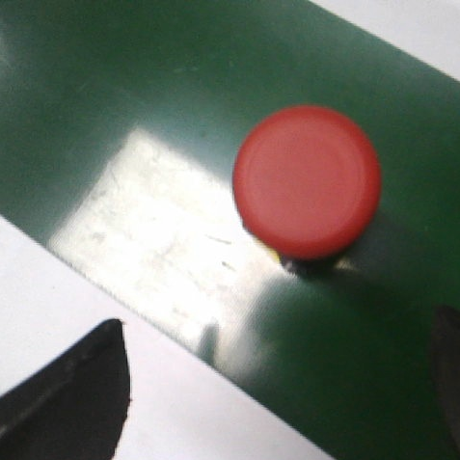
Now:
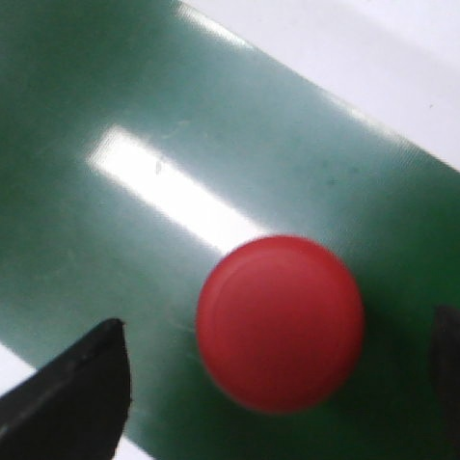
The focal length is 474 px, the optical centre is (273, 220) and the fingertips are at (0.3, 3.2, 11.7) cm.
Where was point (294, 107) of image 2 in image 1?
[317, 37]
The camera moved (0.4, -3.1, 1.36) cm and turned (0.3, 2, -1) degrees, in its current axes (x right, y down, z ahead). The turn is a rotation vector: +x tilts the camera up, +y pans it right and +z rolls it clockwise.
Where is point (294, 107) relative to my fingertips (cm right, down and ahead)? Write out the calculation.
In image 1: (317, 37)
Lens distortion: small
Corrected for the turn = (317, 37) rotated by (-0.3, -2, 1) degrees = (303, 41)
Shift in y = 41 - 107 = -66 px
Pixels from centre = 41 - 220 = -179 px
Depth = (focal length × move down - pixels from centre × move ahead) / shift = (474 × (-3.1) - (-179) × 1.36) / (-66) = (-1469.4 - (-243.44)) / (-66) = -1225.96 / (-66) = 18.6 cm
Right of the camera = (x - centre x) × depth / focal length = (294 - 273) × 18.6 / 474 = 0.8 cm
Down from the camera = (y - centre y) × depth / focal length = (107 - 220) × 18.6 / 474 = -4.4 cm
Offset = (right, down, depth) - fingertips = (0.8, -4.4, 18.6) - (0.3, 3.2, 11.7) = (0.5, -7.6, 6.9) cm
Between the fingers? no
